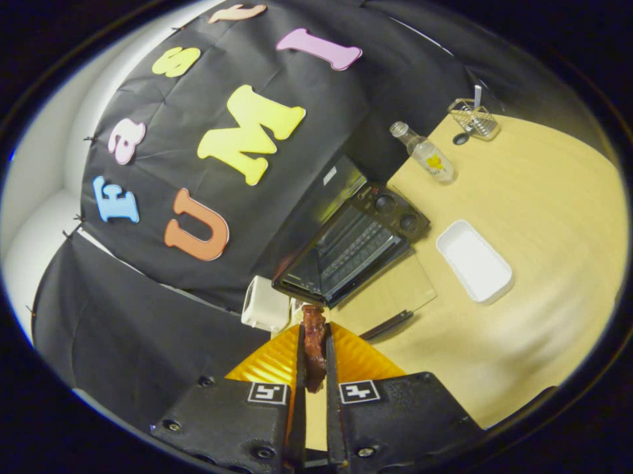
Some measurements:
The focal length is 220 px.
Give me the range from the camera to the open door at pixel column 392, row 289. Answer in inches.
Roughly 17 inches from the viewpoint.
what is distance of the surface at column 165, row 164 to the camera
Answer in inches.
26 inches from the camera.
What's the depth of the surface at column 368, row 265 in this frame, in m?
It's 0.48 meters away.
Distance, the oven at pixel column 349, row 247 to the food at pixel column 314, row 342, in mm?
467 millimeters
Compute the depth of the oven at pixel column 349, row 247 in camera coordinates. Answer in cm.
Somewhere near 56 centimeters.
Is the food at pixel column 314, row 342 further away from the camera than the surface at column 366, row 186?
No
